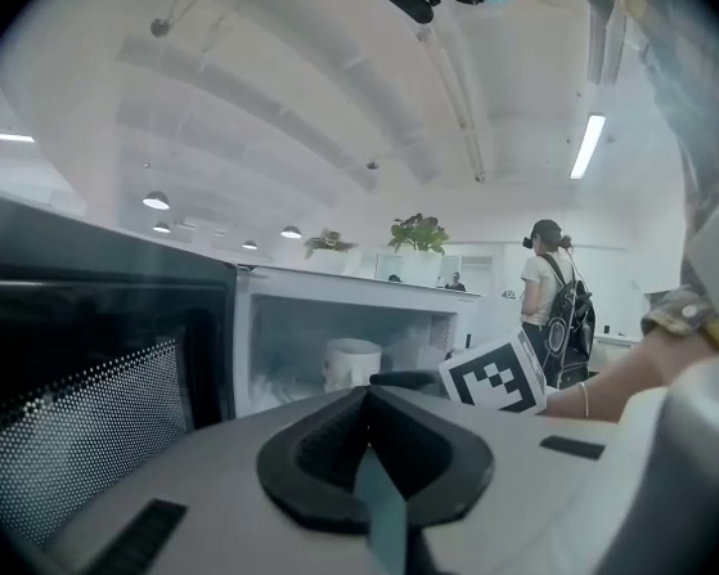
- Which object, the spot at pixel (188, 279) or the spot at pixel (365, 254), has more distance to the camera?
- The spot at pixel (365, 254).
- Is the spot at pixel (508, 264) in excess of 640cm from the lens?
- no
- Need to know the nearer one: the spot at pixel (441, 353) or the spot at pixel (372, 175).
- The spot at pixel (441, 353) is closest.
- which one closer to camera, the spot at pixel (320, 148) or the spot at pixel (454, 422)?
- The nearer one is the spot at pixel (454, 422).
- Not the pixel distance, the real one: how far is the spot at pixel (441, 353) from the spot at pixel (320, 148)? A rough figure will do.
- Approximately 395cm.
- How far from the spot at pixel (372, 175) is the spot at pixel (365, 254)? A rough figure will do.
- ~186cm
